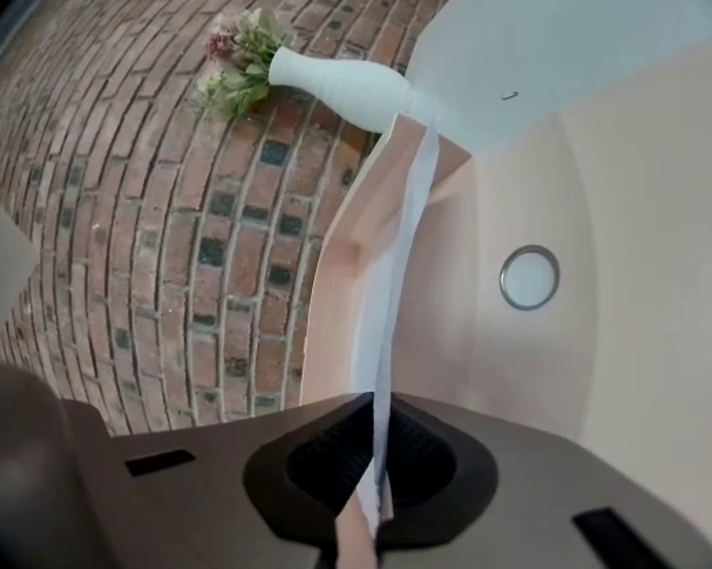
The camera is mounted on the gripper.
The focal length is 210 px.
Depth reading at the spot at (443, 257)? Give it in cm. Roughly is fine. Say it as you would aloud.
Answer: Fourteen centimetres.
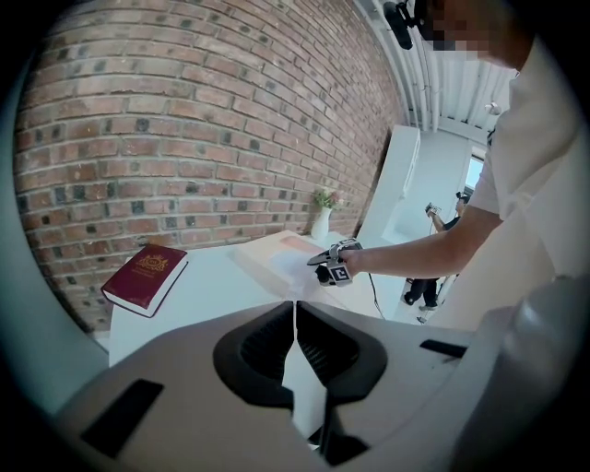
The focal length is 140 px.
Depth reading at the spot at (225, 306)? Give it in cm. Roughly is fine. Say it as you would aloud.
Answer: Thirty-two centimetres.
